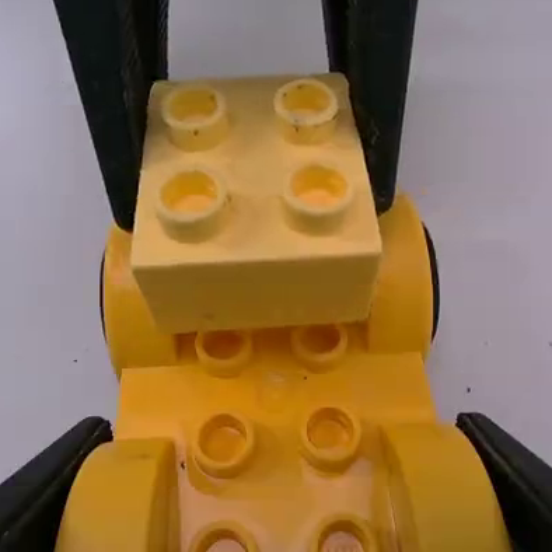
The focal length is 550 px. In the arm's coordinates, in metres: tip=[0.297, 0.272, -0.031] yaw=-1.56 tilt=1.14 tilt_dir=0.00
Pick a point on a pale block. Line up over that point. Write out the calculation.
Pale block: at (257, 293)
Going straight down, the gripper lands at: (290, 447)
Error right in the picture: about -0.004 m
Error up in the picture: about 0.009 m
Picture right, in the arm's axes = (cos(yaw), sin(yaw)) = (cos(-1.56), sin(-1.56)) = (0.011, -1.000)
Picture up, in the arm's axes = (-sin(yaw), cos(yaw)) = (1.000, 0.011)
Move = error right * picture right + error up * picture up = -0.004 * (0.011, -1.000) + 0.009 * (1.000, 0.011) = (0.009, 0.004) m
New position = tip + move = (0.297, 0.272) + (0.009, 0.004) = (0.306, 0.276) m
Length of the move = sqrt(0.009^2 + 0.004^2) = 0.010 m
Lined up already (within 0.02 m)? 0.010 < 0.02, so yes
